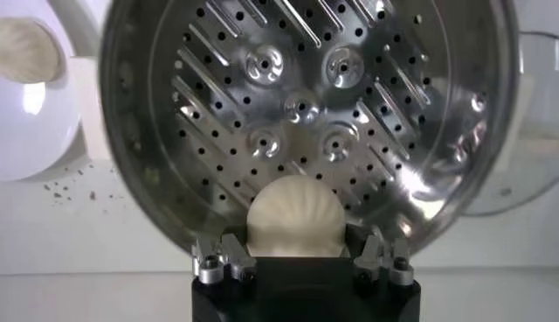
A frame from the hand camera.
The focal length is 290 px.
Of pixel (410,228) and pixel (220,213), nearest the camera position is pixel (410,228).
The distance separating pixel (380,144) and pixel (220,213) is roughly eighteen centimetres.
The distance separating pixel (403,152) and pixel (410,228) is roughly eight centimetres.
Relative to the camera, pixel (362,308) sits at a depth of thirteen centimetres.
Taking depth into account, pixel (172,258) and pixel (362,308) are forty-six centimetres apart.
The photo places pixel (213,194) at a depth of thirty centimetres.
